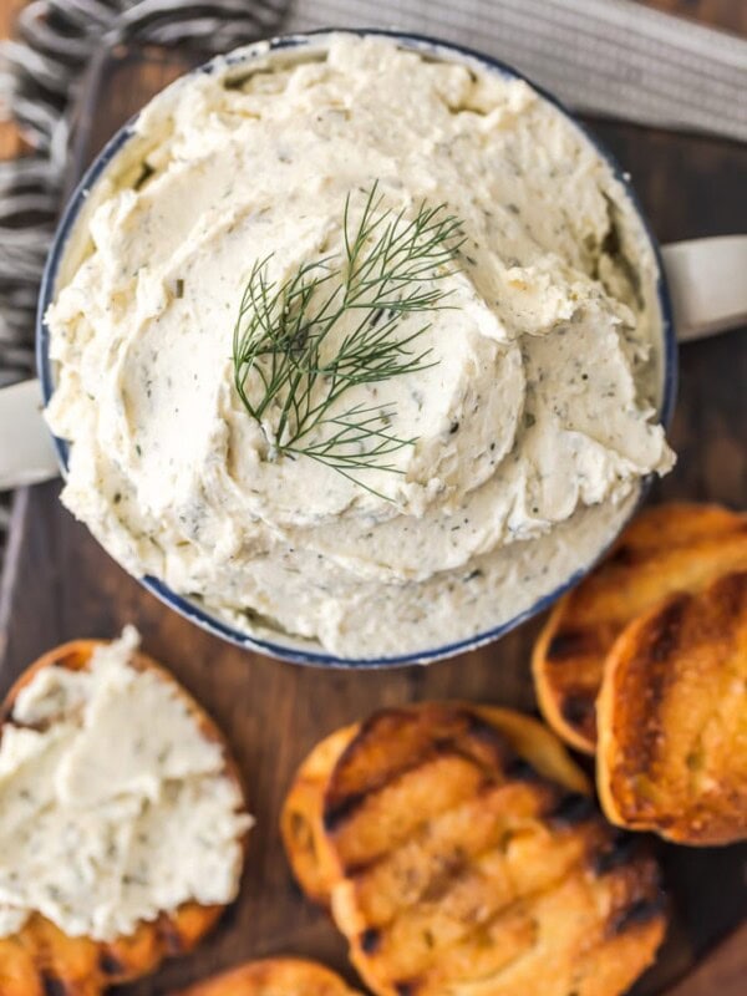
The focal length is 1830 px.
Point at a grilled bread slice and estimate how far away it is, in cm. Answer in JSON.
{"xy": [328, 757], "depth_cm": 37.7}
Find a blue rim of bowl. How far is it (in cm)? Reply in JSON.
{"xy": [191, 605], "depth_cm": 33.2}
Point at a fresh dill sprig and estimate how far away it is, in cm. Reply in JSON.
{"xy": [360, 355], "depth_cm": 30.0}
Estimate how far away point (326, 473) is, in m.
0.304
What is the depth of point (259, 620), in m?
0.337
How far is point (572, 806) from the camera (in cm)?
37.5
